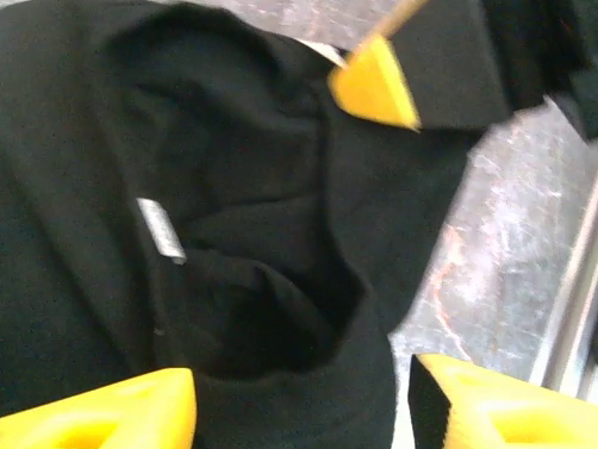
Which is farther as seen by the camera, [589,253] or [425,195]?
[589,253]

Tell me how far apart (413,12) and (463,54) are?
0.022 metres

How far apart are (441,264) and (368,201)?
0.462 ft

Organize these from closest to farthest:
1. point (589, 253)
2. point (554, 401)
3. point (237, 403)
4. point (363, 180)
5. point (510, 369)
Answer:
1. point (554, 401)
2. point (237, 403)
3. point (363, 180)
4. point (510, 369)
5. point (589, 253)

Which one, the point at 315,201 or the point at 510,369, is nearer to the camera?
the point at 315,201

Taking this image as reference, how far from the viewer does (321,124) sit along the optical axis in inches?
7.82

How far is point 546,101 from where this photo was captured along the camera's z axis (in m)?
0.162

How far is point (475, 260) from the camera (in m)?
0.323

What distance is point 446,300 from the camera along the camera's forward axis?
0.304m

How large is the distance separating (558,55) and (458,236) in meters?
0.188

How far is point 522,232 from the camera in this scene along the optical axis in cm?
34.4

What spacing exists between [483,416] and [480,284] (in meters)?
0.266

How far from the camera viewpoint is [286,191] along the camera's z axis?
20.2 cm

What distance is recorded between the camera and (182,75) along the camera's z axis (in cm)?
20.6

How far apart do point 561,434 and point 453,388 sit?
0.052ft

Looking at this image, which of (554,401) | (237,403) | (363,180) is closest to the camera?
(554,401)

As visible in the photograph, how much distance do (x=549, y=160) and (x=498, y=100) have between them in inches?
10.35

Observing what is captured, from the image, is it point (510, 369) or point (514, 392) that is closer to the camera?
point (514, 392)

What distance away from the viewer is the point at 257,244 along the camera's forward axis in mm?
200

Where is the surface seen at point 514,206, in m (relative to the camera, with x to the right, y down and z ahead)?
(0.162, -0.014, 0.352)

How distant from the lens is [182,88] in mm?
207

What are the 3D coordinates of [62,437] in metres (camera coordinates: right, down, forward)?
(-0.036, 0.033, 0.072)

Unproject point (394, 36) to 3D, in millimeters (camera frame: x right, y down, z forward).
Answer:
(33, -65, 160)
